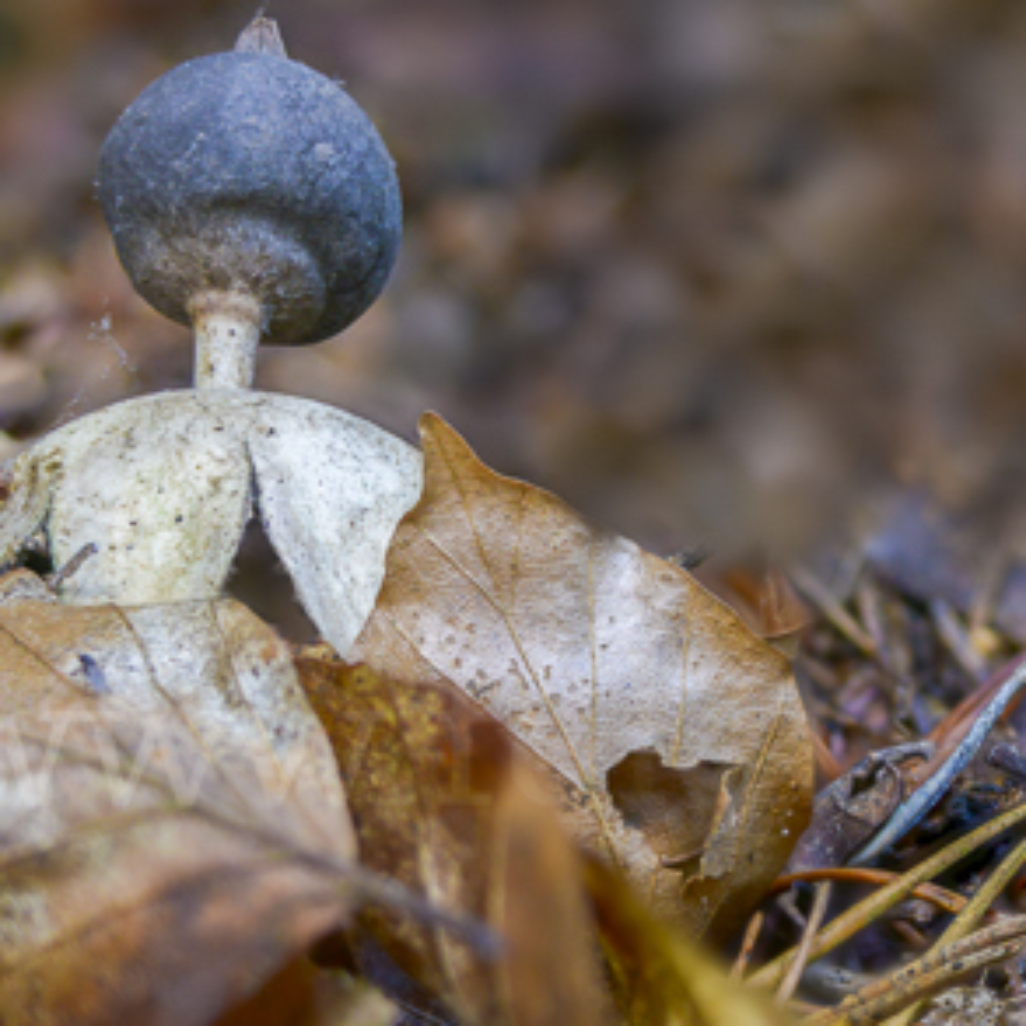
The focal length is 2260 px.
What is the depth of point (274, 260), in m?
0.154
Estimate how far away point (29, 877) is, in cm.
10.6
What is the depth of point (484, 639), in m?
0.132
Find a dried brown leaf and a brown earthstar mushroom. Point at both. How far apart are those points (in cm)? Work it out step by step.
Dried brown leaf: pixel (600, 681), depth ≈ 13.3 cm
Brown earthstar mushroom: pixel (211, 453), depth ≈ 14.1 cm
Offset in the image plane ≈ 2.9 cm
Depth offset = 14.1 - 13.3 = 0.8 cm
Distance = sqrt(offset in the image plane^2 + depth offset^2) = sqrt(2.9^2 + 0.8^2) = 3.0 cm
